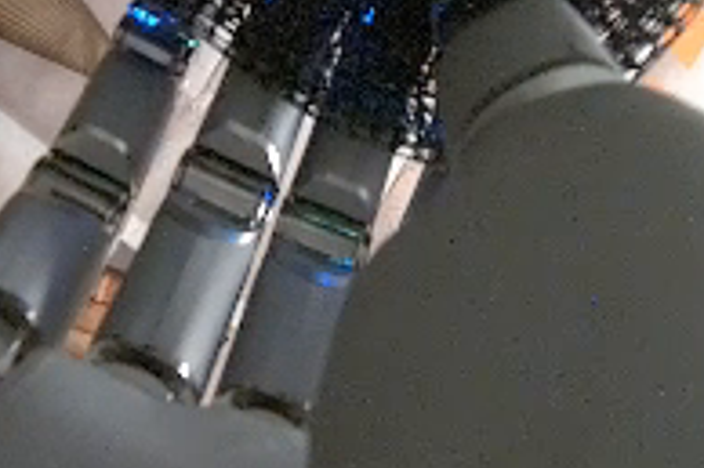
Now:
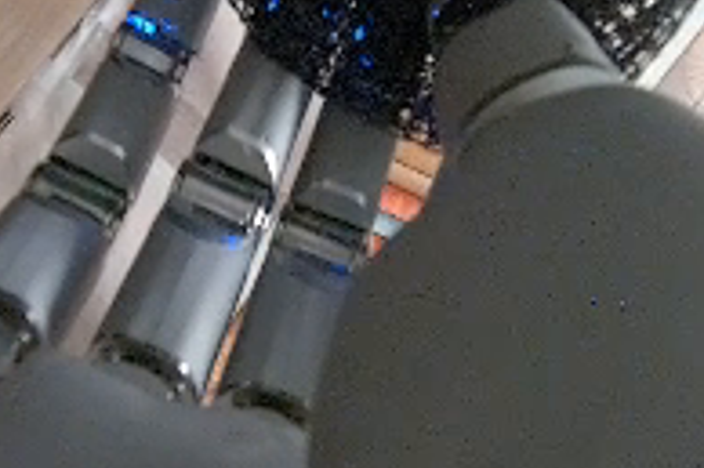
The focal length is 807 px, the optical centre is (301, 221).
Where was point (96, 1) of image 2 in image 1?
out of view
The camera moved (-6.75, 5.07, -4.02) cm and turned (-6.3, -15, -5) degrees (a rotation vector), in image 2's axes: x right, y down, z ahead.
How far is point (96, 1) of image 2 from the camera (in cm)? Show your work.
Match in image 1: out of view, so can't triangulate
Depth by eye ≈ 58.7 cm
